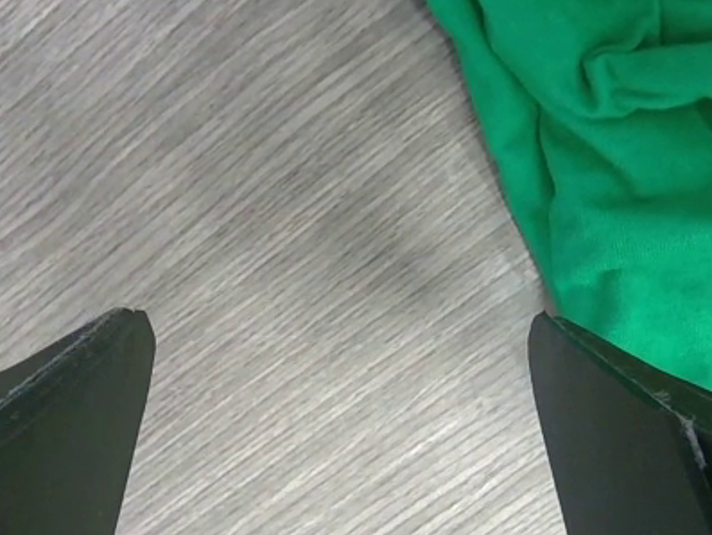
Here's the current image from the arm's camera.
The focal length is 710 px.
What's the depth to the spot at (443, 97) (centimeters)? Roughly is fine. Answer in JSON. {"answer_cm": 19}
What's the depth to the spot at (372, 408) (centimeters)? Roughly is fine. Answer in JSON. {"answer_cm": 21}
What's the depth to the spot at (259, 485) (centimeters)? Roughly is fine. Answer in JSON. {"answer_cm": 22}
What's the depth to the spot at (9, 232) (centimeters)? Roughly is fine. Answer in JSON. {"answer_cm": 21}
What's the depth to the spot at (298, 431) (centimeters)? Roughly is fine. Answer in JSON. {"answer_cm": 22}
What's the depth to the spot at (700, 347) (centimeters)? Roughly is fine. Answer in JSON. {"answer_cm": 17}
